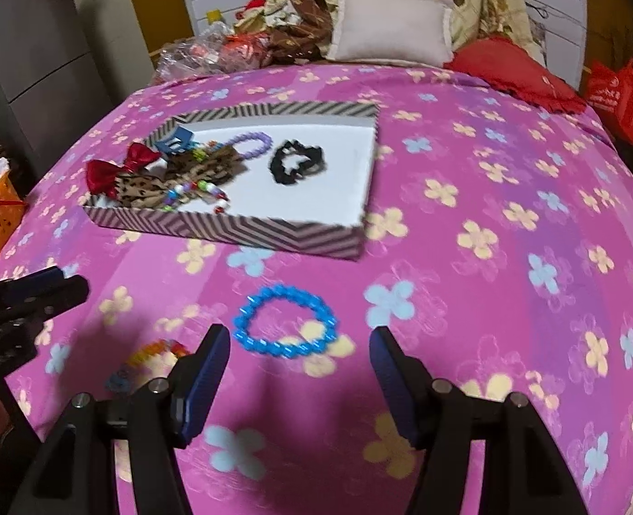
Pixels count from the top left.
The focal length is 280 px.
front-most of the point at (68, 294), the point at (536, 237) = point at (68, 294)
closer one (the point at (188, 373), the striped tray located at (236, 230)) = point at (188, 373)
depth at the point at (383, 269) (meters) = 0.205
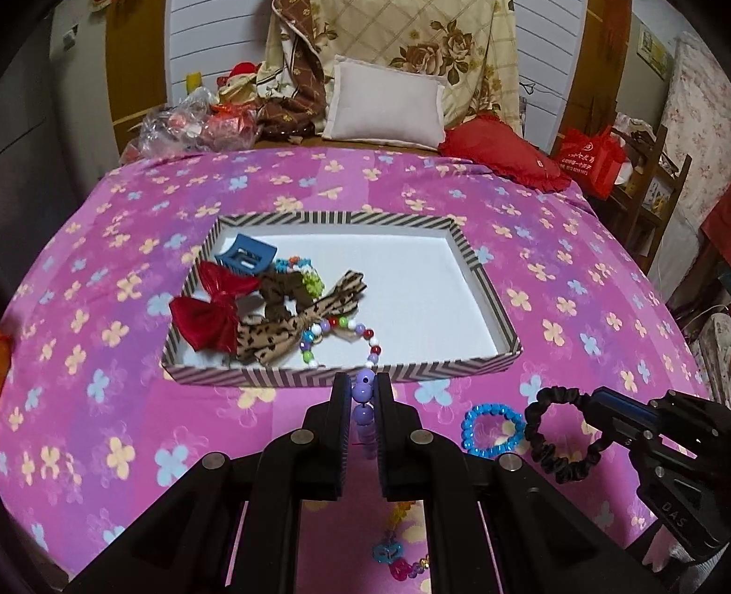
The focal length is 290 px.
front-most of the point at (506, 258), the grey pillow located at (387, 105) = point at (506, 258)
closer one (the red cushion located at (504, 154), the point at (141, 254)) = point at (141, 254)
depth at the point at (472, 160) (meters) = 0.711
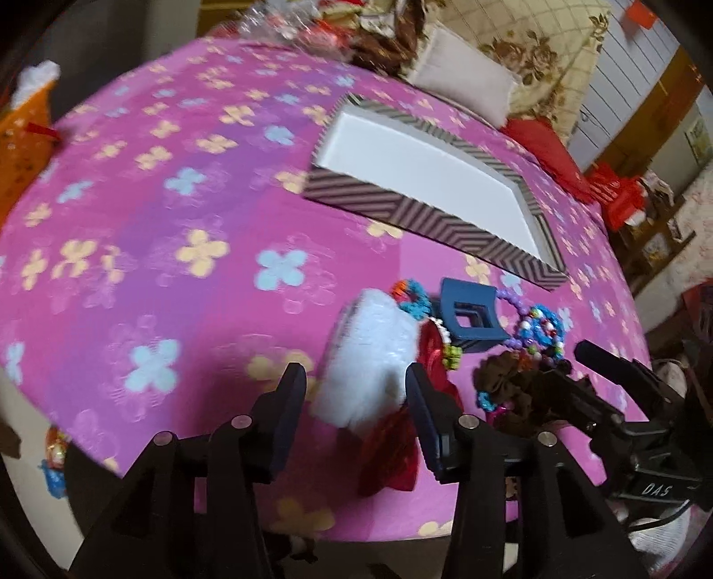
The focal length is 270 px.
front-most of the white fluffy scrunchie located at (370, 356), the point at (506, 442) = point at (506, 442)
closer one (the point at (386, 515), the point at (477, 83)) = point at (386, 515)
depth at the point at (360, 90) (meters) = 0.436
